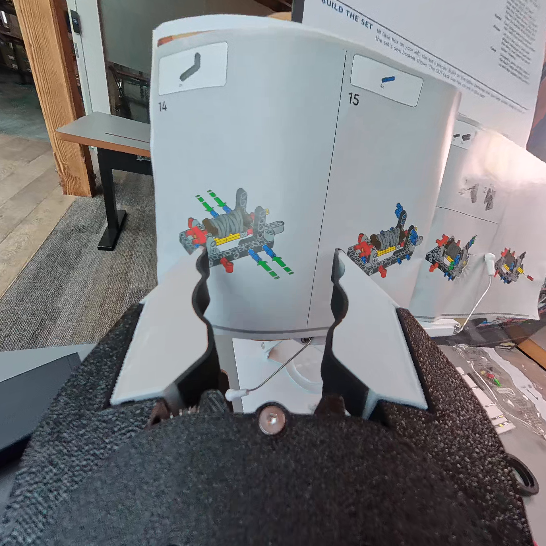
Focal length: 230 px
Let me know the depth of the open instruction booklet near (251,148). 147 millimetres
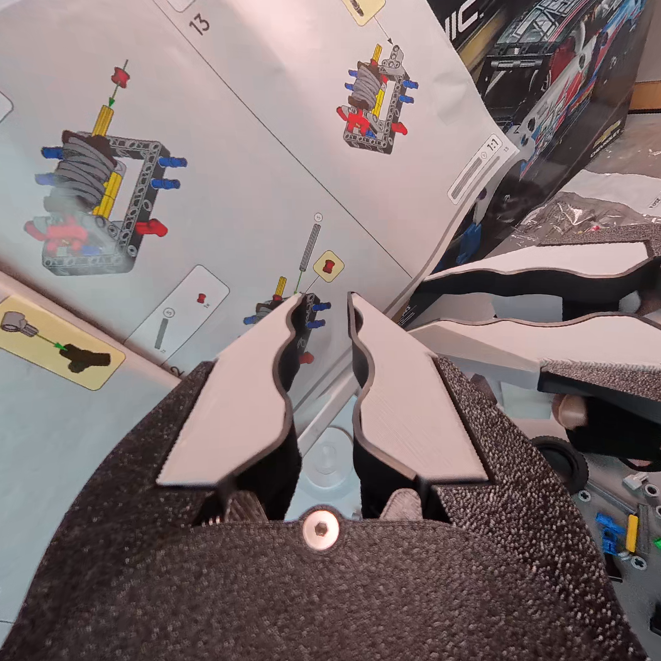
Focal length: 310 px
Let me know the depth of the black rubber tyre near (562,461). 247 millimetres
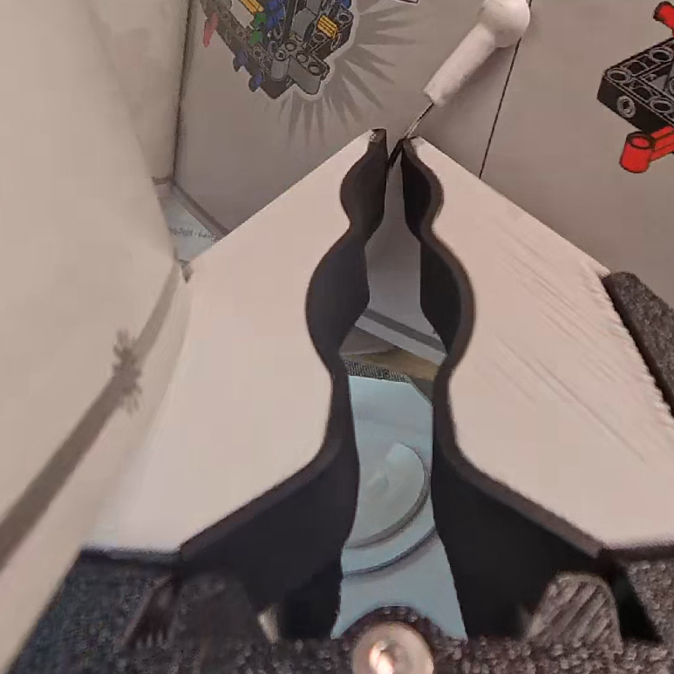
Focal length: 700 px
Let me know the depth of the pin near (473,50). 129 millimetres
